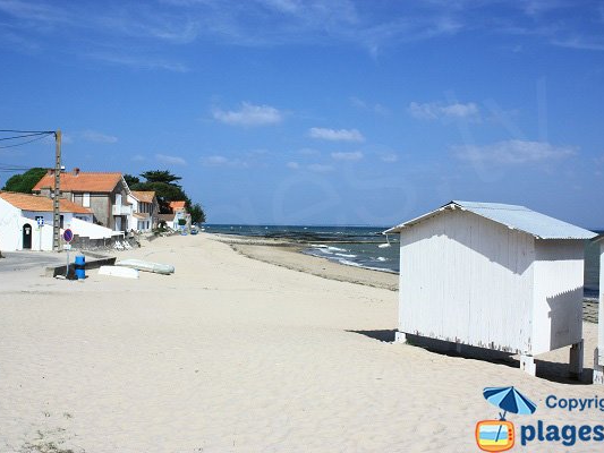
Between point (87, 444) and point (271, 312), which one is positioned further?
point (271, 312)

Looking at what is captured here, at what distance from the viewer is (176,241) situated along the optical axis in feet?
227

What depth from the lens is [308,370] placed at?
10134mm

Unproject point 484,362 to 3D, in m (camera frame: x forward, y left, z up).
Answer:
(11.49, -3.62, -2.71)

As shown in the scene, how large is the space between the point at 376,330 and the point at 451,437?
8.90 meters

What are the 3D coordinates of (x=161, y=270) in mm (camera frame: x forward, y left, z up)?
(28811, 7027, -2185)

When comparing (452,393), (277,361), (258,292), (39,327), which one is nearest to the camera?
(452,393)

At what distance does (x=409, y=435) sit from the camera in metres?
7.06

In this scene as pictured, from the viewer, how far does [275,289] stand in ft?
85.7

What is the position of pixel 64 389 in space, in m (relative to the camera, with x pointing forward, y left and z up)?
(8.55, 3.54, -2.42)

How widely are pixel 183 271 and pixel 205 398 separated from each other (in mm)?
24404

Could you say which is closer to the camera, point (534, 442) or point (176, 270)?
point (534, 442)

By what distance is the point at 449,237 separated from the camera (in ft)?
39.1

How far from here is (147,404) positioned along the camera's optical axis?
8094 millimetres

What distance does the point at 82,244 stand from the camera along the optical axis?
4036 cm

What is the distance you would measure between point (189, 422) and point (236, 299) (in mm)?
13590

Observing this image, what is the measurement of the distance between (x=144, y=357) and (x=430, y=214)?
638 centimetres

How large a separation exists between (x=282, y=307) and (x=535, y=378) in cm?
1041

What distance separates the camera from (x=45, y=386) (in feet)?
28.2

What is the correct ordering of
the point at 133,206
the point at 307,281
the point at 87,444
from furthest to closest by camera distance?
the point at 133,206 → the point at 307,281 → the point at 87,444

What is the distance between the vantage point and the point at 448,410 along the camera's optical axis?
315 inches

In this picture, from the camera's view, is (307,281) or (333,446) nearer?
(333,446)

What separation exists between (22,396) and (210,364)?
333 centimetres
